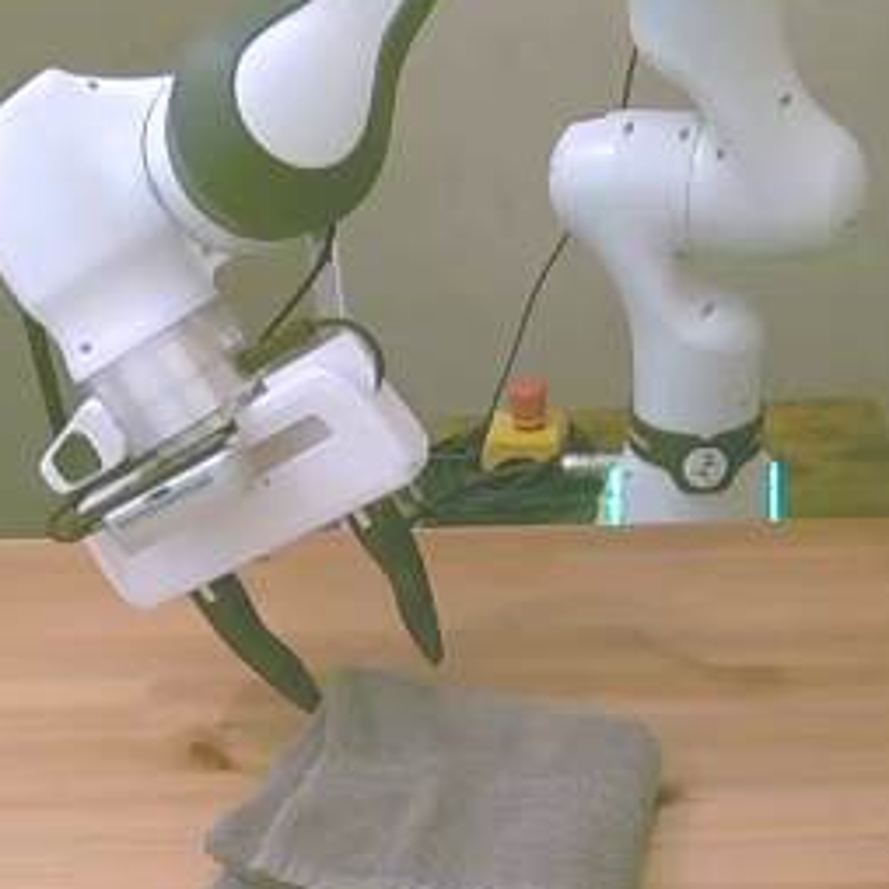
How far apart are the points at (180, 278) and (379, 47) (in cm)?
14.8
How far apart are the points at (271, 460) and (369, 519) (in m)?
0.06
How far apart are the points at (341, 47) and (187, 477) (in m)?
0.23
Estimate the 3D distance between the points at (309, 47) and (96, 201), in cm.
12.8
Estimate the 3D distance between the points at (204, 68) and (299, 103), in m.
0.04
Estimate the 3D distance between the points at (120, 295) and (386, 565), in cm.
18.9
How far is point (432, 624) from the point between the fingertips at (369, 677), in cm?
5.2
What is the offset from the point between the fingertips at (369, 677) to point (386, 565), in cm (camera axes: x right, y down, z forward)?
1.4, -6.1, -5.2
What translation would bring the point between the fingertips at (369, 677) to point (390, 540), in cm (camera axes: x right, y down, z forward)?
1.6, -7.4, -5.0
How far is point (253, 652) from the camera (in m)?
0.78
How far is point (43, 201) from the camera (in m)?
0.65
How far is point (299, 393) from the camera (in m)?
0.69
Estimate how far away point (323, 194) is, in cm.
62.4
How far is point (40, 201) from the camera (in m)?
0.65
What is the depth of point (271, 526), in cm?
73.0
